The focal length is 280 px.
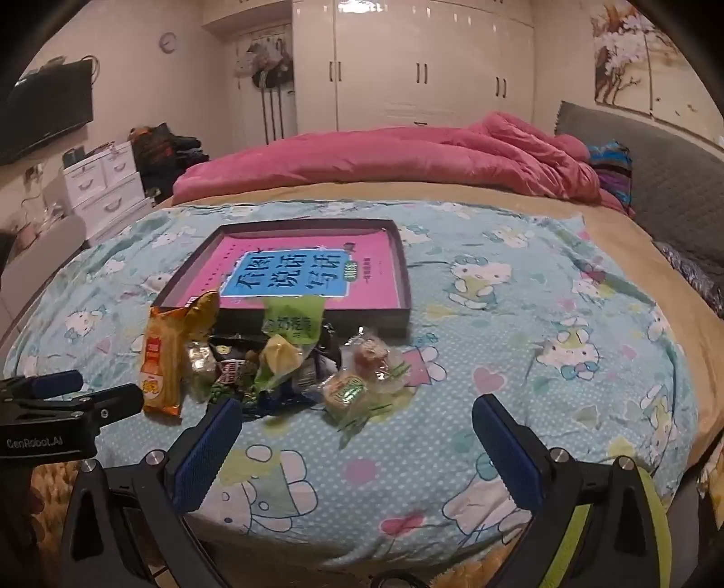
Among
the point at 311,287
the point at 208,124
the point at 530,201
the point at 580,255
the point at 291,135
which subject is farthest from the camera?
the point at 291,135

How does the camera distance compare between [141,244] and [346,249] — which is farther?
[141,244]

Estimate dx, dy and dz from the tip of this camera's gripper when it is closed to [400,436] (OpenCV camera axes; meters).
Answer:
(0.030, 0.055, 0.067)

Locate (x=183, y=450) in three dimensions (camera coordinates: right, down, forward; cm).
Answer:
(-5.5, 4.2, 6.6)

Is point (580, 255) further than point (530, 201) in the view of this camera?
No

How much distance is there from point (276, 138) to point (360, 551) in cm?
372.4

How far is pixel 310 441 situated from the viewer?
200mm

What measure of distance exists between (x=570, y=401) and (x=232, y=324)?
1.161 feet

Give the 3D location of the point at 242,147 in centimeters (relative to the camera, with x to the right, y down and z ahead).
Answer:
(-150.0, -218.0, 286.4)

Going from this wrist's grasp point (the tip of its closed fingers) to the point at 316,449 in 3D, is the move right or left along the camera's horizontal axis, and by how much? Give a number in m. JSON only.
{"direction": "left", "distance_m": 0.034}

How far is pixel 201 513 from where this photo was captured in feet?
0.523

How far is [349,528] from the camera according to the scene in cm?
15.7

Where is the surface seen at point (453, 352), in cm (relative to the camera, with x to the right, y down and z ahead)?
(9.1, 3.4, 25.6)

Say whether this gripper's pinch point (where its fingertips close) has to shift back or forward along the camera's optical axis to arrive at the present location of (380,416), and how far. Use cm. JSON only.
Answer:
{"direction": "forward", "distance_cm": 8.0}

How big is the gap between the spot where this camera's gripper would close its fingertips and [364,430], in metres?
0.089

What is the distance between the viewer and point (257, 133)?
2.757m

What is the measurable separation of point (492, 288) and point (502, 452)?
0.973 ft

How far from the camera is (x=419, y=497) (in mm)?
165

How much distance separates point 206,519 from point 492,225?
2.024 feet

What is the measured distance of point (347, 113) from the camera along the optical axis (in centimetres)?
215.0

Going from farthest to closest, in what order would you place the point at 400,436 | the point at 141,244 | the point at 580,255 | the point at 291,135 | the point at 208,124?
the point at 291,135
the point at 208,124
the point at 141,244
the point at 580,255
the point at 400,436

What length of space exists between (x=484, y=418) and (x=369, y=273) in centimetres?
28.4

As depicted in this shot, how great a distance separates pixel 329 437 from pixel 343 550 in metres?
0.094

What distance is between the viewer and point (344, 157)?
69.2cm

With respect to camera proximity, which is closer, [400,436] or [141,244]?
[400,436]

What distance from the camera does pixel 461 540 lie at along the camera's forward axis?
144mm

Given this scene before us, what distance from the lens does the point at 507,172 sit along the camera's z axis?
716 mm
